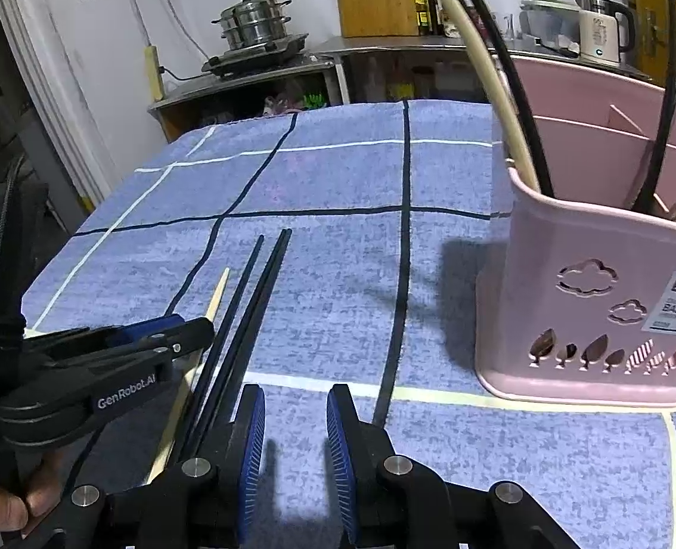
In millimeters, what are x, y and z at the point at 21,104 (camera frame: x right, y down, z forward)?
(-2263, -1362, 1734)

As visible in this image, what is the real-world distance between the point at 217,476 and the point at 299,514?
88 millimetres

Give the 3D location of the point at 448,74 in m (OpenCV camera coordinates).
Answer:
(0.460, -0.800, 1.266)

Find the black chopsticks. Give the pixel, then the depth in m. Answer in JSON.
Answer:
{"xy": [254, 301], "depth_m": 0.240}

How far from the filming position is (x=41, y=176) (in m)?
1.460

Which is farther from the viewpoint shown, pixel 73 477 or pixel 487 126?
pixel 487 126

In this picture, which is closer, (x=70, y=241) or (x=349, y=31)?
(x=70, y=241)

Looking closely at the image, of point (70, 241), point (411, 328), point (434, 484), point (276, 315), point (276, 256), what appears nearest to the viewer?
point (434, 484)

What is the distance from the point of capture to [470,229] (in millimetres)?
260

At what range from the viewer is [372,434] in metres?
0.091

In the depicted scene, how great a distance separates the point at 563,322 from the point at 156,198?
425 millimetres

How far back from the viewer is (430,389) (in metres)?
0.173

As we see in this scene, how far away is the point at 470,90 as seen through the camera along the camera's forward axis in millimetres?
1282

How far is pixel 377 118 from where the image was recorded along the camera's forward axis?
46.0 centimetres

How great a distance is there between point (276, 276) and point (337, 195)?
10.7 centimetres

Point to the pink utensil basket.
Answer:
[617, 292]

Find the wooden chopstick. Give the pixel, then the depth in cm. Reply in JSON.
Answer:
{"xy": [219, 289], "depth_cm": 25.6}

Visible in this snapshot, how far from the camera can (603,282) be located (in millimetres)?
109

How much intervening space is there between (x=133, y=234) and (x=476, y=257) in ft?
1.069

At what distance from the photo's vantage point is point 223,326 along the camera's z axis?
0.747ft
